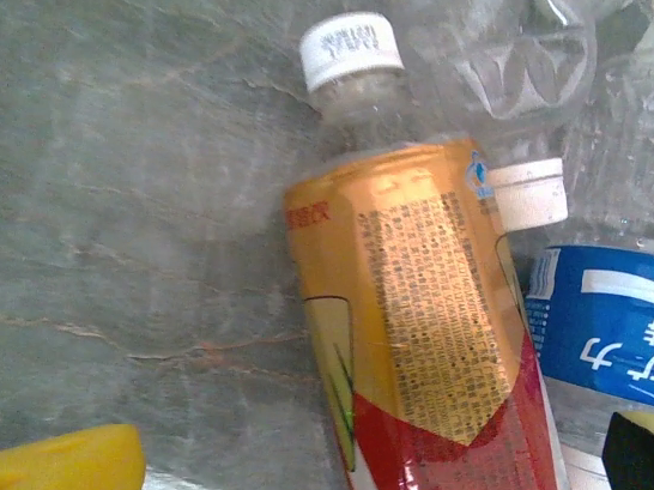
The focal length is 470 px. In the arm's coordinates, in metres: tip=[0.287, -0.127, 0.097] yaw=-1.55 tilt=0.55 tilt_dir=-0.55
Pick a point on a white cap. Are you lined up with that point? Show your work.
White cap: at (345, 44)
Spot straight below the gripper: (330, 389)
Offset right in the image ≈ 0.006 m
Offset up in the image ≈ 0.097 m
Image right, in the arm's axes = (cos(yaw), sin(yaw)) = (cos(-1.55), sin(-1.55)) = (0.021, -1.000)
Image up, in the arm's axes = (-sin(yaw), cos(yaw)) = (1.000, 0.021)
Move = offset right × image right + offset up × image up = 0.006 × (0.021, -1.000) + 0.097 × (1.000, 0.021) = (0.097, -0.004) m
Target = tip + move = (0.287, -0.127) + (0.097, -0.004) = (0.384, -0.131) m
Length of the move = √(0.097² + (-0.004)²) = 0.097 m
Lined up (within 0.02 m)? 0.097 ≥ 0.02, so no
